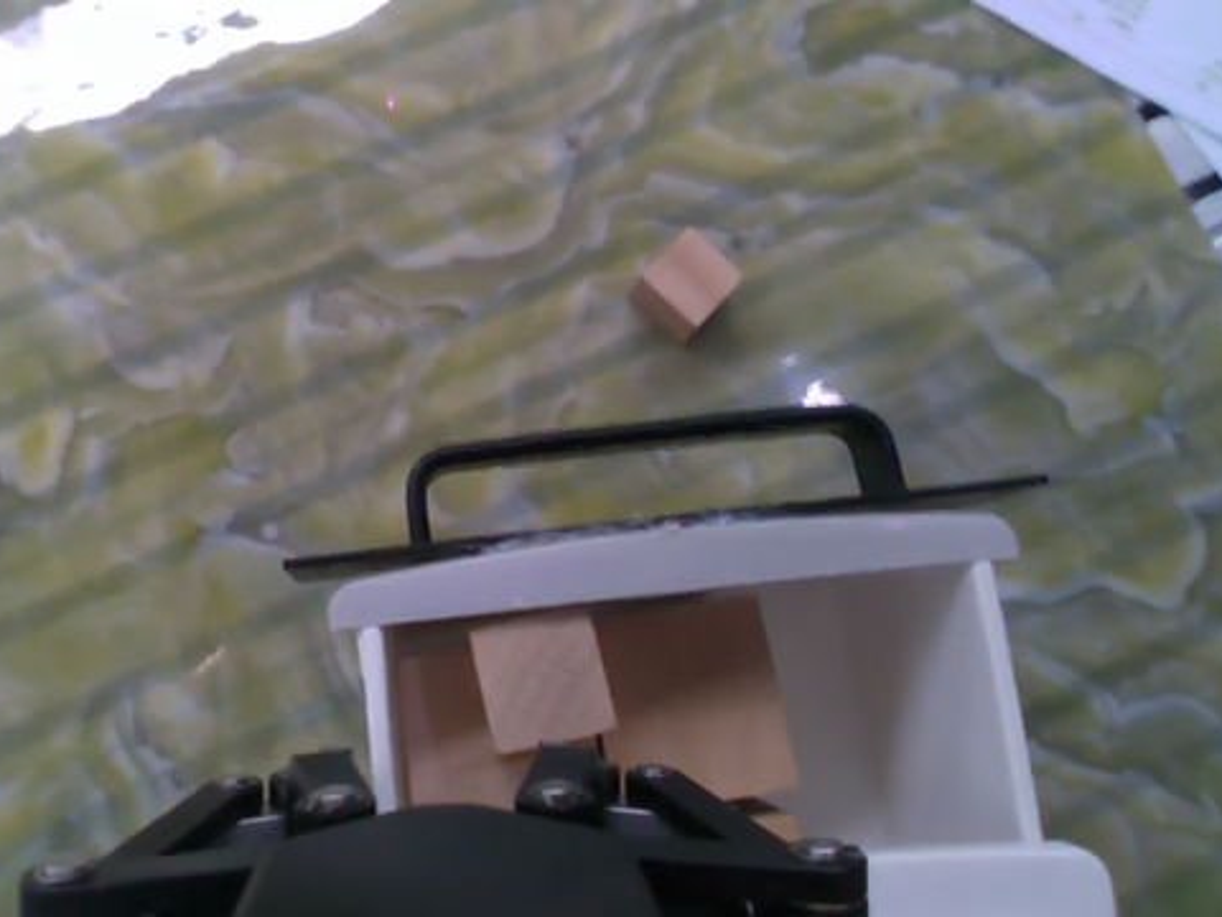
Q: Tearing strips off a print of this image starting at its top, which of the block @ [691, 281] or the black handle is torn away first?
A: The block.
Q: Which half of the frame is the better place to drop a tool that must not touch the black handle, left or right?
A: Left.
